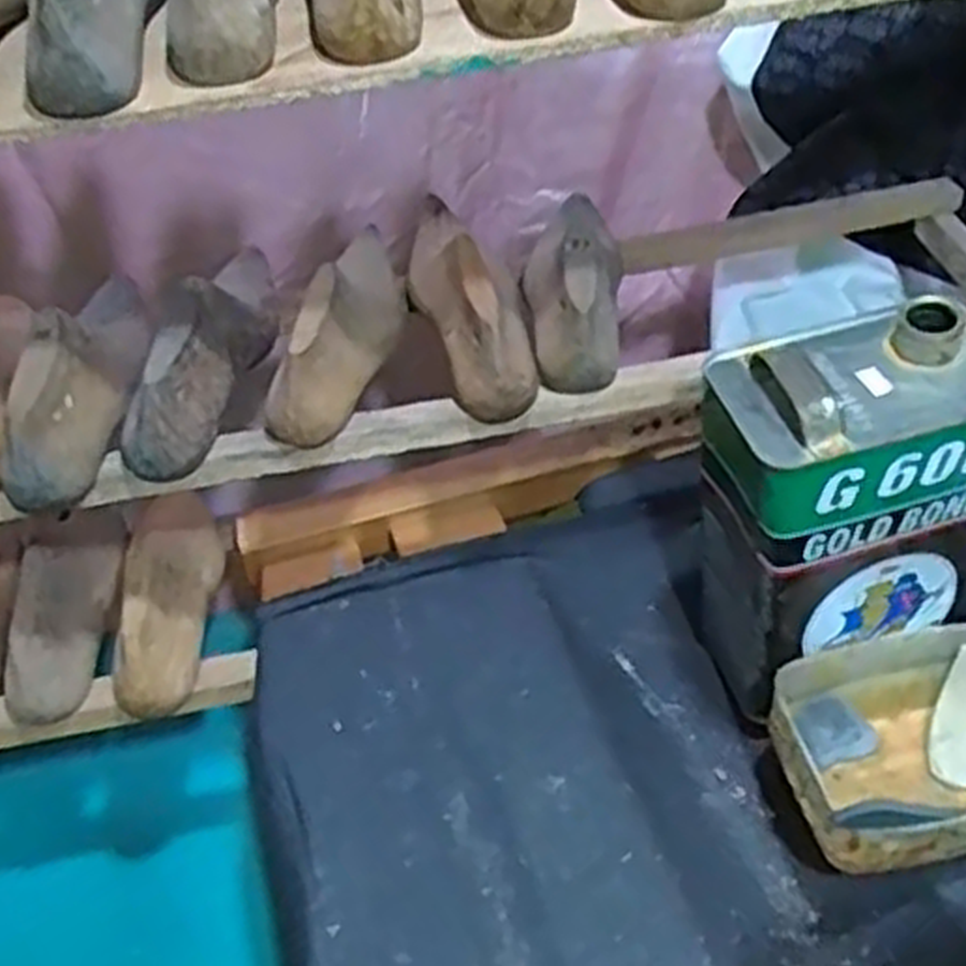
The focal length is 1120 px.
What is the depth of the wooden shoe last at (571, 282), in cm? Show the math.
Endpoints: (577, 193), (570, 395)
Physical size ≈ 14.1 cm
Size in the image = √((577 - 570)² + (395 - 193)²) = 202 px
Distance from the camera = focal length · physical size / size in the image = 1120 · 14.1 / 202 = 78.2 cm
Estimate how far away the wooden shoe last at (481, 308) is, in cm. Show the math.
Endpoints: (425, 203), (524, 414)
Physical size ≈ 16.7 cm
Size in the image = √((524 - 425)² + (414 - 203)²) = 233 px
Distance from the camera = focal length · physical size / size in the image = 1120 · 16.7 / 233 = 80.3 cm
